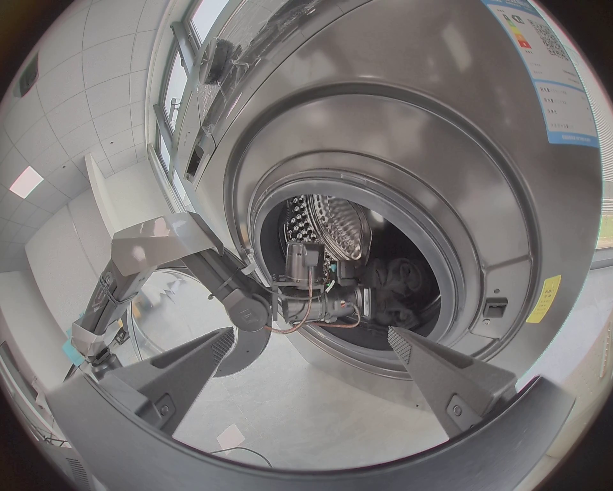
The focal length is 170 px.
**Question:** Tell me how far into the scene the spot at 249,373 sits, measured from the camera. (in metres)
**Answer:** 0.622 metres

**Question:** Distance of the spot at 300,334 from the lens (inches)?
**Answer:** 16.3 inches

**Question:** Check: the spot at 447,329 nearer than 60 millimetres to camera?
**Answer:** No

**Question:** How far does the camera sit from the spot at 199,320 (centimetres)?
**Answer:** 29.7 centimetres

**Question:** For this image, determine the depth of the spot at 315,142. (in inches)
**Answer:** 4.9 inches

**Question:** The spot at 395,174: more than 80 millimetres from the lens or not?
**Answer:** Yes

